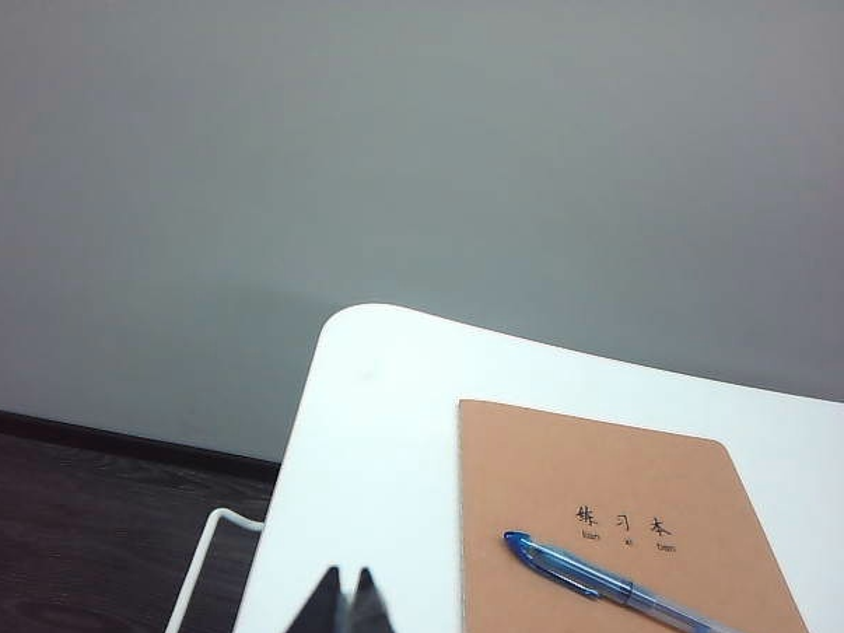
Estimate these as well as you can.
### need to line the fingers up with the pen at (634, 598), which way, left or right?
right

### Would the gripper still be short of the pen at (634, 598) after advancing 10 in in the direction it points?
no

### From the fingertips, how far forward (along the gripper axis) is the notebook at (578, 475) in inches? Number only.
9.0

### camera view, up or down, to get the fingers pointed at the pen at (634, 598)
down

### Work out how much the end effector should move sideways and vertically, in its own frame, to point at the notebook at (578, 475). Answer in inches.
4.3 to the right / 7.0 down

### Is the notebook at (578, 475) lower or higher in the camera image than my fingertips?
higher

